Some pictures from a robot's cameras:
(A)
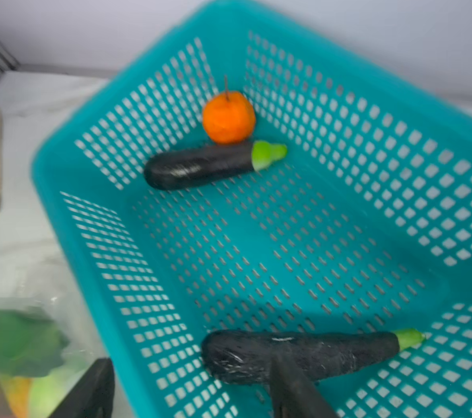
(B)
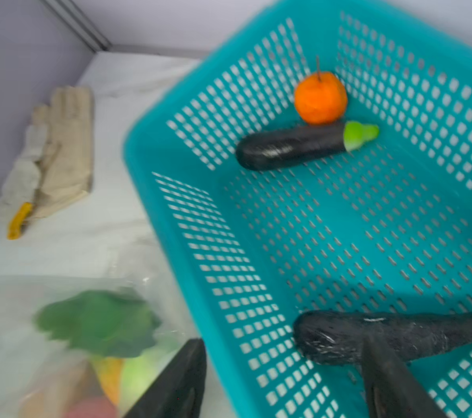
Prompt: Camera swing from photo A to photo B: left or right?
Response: left

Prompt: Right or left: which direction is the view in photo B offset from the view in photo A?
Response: left

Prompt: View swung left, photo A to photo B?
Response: yes

